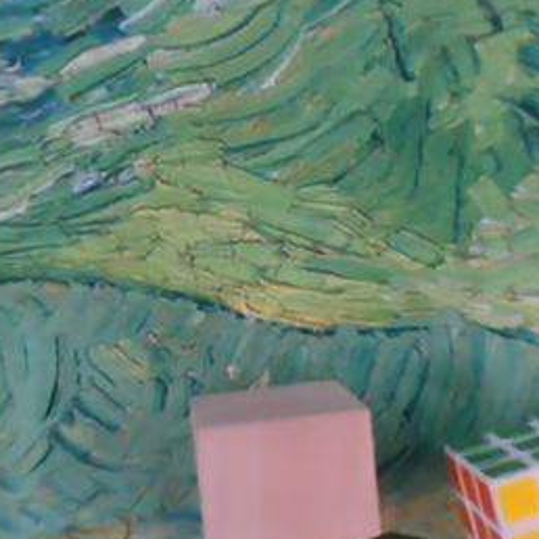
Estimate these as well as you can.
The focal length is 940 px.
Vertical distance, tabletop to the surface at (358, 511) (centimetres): 6
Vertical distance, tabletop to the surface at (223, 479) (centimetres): 6
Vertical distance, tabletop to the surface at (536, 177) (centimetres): 0
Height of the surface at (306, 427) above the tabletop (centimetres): 6
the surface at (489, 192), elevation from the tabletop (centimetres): 0
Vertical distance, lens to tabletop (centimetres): 36
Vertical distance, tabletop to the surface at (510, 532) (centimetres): 5
